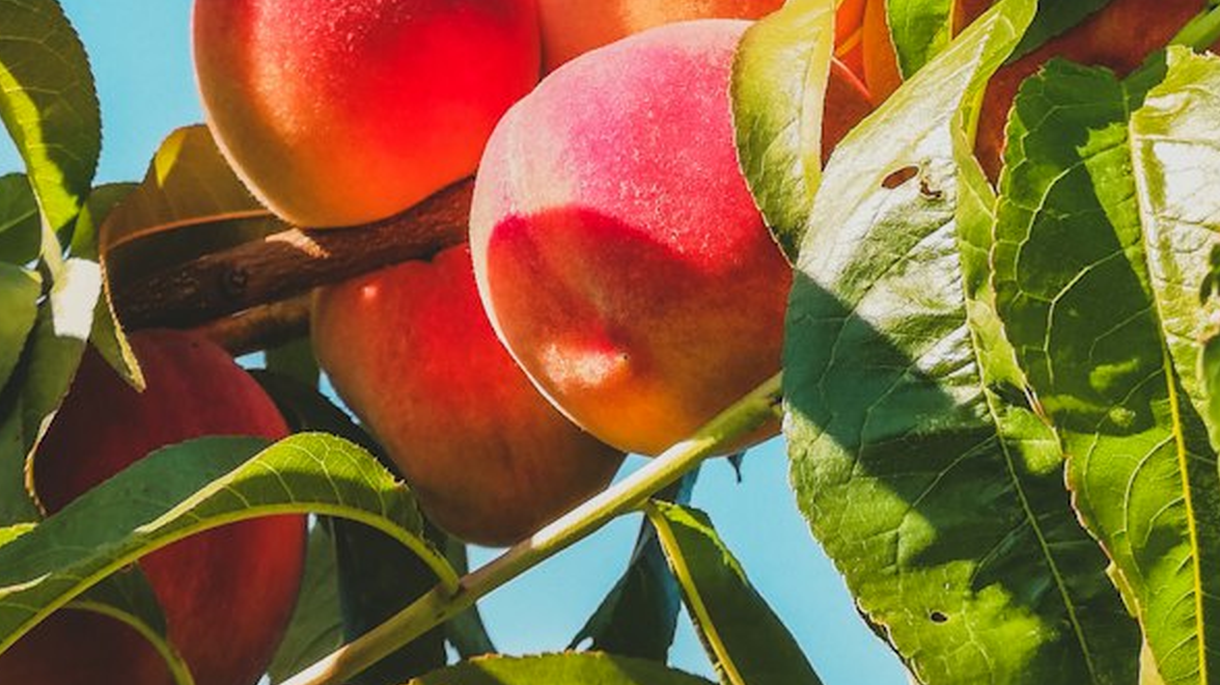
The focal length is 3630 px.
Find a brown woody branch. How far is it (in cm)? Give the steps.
Location: (266, 268)
Edge pixels: (113, 299), (465, 227)
Size in the image = sqrt((465 - 113)^2 + (299 - 227)^2) = 359 px
True size: about 7.0 cm
Distance = focal length * true size / size in the image = 3630 * 7.0 / 359 = 70.8 cm
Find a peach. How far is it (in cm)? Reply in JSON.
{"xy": [189, 578], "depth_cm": 66.7}
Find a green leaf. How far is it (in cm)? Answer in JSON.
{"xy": [1146, 436], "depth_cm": 48.0}
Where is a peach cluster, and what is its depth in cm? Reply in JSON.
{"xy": [538, 129], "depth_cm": 62.9}
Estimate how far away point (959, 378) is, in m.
0.505
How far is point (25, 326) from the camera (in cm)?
67.2
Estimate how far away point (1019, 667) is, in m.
0.495
